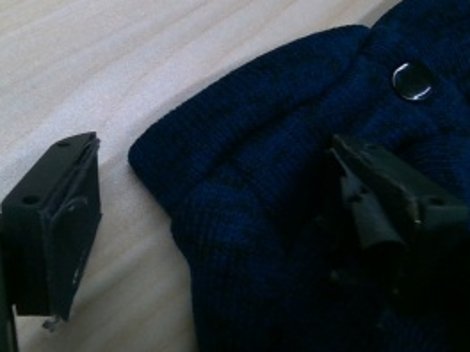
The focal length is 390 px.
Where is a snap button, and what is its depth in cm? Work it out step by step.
Position in the image: (412, 82)
Edges: (392, 80), (433, 80)
Size in the image = 433 - 392 = 41 px
Physical size ≈ 1.1 cm
Distance from the camera = focal length × physical size / size in the image = 390 × 1.1 / 41 = 10.5 cm
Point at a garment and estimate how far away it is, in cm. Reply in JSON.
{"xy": [266, 107], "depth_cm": 9.6}
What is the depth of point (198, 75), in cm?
12.8
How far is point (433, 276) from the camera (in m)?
0.07
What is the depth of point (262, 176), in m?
0.09
